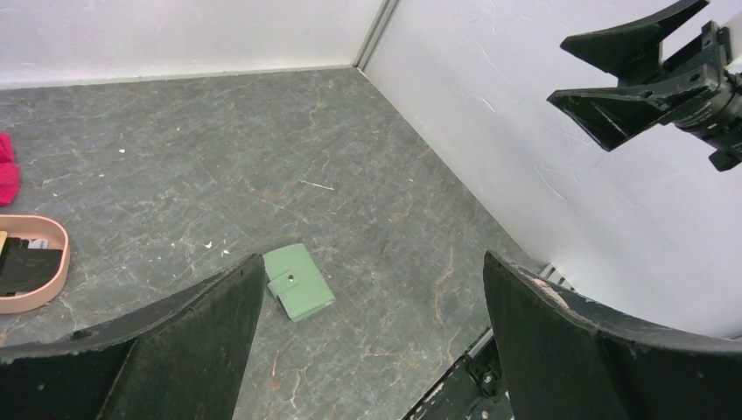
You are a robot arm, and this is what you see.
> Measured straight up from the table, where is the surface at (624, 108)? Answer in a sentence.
It's 421 mm up.
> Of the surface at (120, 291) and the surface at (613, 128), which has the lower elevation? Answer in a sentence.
The surface at (120, 291) is lower.
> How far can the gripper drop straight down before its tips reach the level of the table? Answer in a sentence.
The drop is 389 mm.
